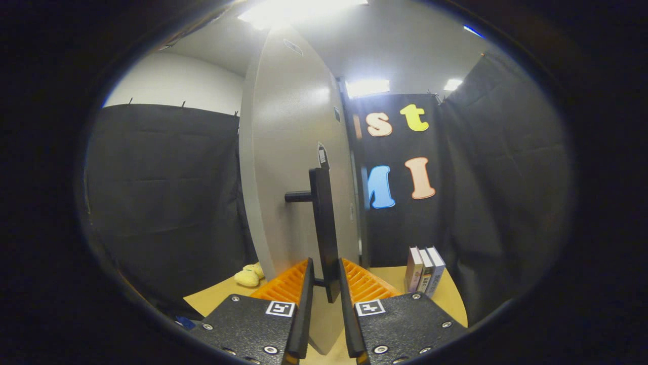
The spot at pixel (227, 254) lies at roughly 40.9 inches from the camera.
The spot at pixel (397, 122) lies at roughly 41.9 inches from the camera.
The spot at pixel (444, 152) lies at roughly 37.2 inches from the camera.
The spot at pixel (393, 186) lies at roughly 42.2 inches from the camera.
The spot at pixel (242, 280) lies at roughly 25.0 inches from the camera.
